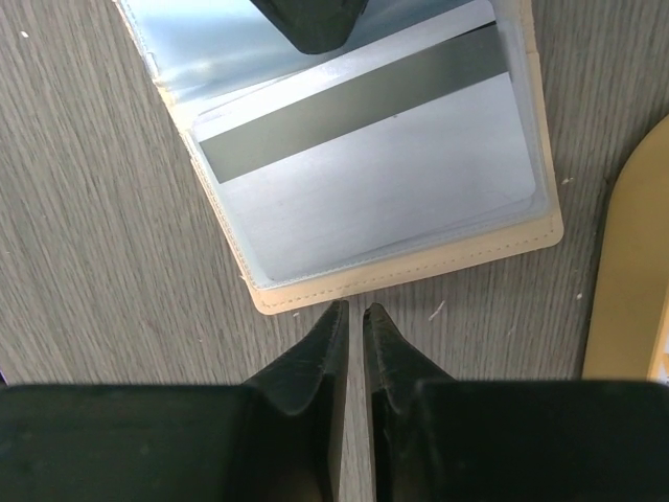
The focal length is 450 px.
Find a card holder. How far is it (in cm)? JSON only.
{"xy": [369, 151], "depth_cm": 13.0}
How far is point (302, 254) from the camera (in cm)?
14.5
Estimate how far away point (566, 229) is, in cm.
14.8
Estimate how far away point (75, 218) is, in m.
0.15
